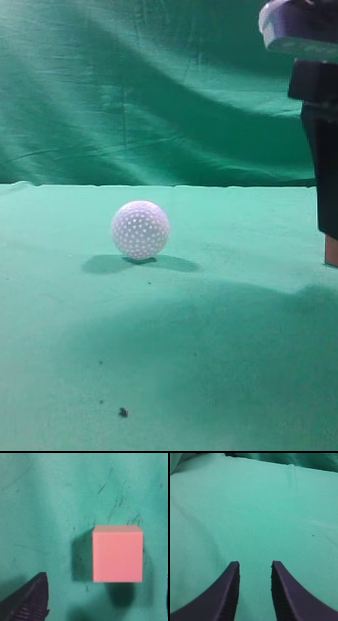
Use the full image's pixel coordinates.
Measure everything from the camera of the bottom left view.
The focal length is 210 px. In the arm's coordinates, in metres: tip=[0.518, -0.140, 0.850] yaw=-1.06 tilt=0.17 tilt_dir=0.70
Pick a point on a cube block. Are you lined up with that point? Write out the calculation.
Cube block: at (118, 553)
Where the gripper would land: (106, 570)
Offset right in the picture ≈ 0.007 m
Offset up in the picture ≈ 0.010 m
Picture right, in the arm's axes = (cos(yaw), sin(yaw)) = (cos(-1.06), sin(-1.06)) = (0.489, -0.872)
Picture up, in the arm's axes = (-sin(yaw), cos(yaw)) = (0.872, 0.489)
Move = offset right * picture right + offset up * picture up = 0.007 * (0.489, -0.872) + 0.010 * (0.872, 0.489) = (0.012, -0.001) m
Goal = tip + move = (0.518, -0.140) + (0.012, -0.001) = (0.530, -0.141) m
Distance to move = sqrt(0.012^2 + (-0.001)^2) = 0.012 m
Lined up (within 0.02 m)? 0.012 < 0.02, so yes
